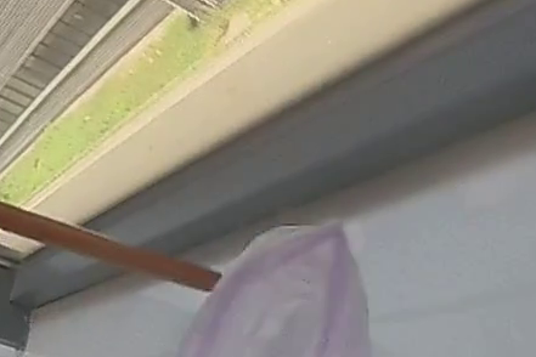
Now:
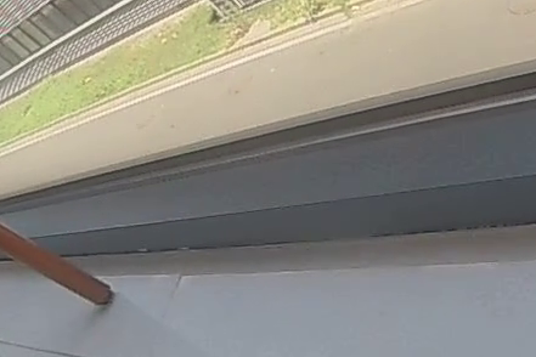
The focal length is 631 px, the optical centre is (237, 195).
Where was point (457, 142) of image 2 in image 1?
out of view
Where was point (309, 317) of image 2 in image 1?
[445, 232]
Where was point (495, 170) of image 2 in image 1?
out of view
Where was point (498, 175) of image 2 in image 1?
out of view
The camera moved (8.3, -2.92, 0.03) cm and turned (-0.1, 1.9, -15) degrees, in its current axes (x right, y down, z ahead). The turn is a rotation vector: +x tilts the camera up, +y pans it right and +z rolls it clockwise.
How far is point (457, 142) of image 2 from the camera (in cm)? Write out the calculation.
Match in image 1: out of view, so can't triangulate
Depth ≈ 43.9 cm
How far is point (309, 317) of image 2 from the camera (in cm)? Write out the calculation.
Match in image 1: (445, 232)
Lens distortion: too large to triangulate
Depth ≈ 51.3 cm
